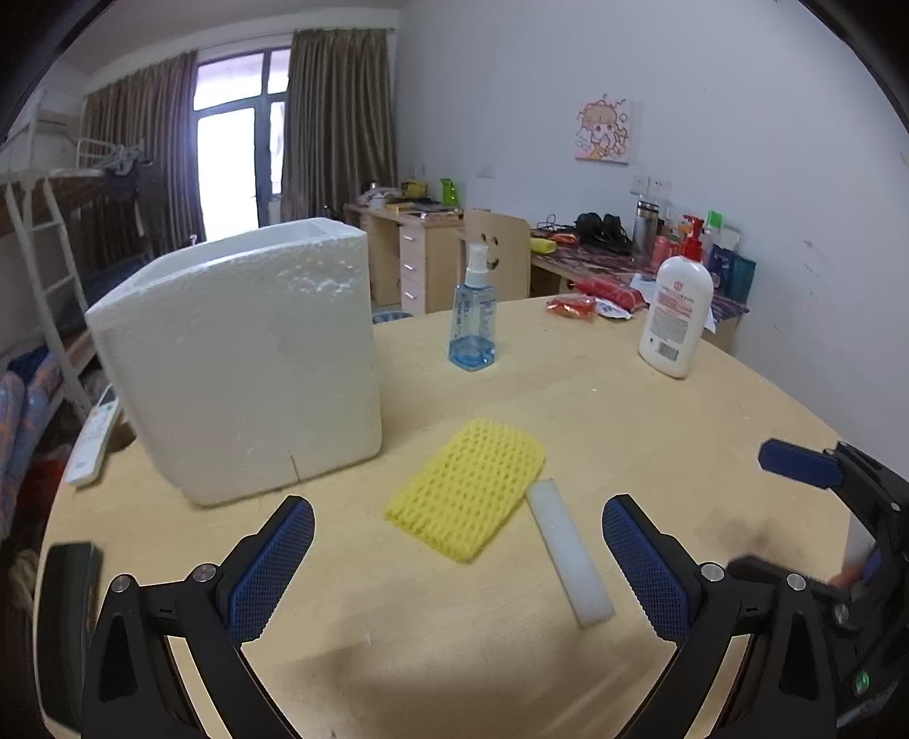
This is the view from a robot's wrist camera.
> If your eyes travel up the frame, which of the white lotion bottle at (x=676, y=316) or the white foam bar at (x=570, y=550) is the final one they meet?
The white lotion bottle.
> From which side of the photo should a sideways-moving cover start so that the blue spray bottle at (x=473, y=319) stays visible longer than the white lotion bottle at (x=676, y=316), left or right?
Right.
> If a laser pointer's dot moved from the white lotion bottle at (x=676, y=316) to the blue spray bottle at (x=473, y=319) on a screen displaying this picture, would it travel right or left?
Left.
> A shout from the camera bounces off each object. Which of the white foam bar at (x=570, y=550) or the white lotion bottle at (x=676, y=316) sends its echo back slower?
The white lotion bottle.
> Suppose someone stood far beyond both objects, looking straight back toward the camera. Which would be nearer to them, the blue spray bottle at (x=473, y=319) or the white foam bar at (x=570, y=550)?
The blue spray bottle.
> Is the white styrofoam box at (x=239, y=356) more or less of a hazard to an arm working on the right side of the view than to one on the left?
Less.
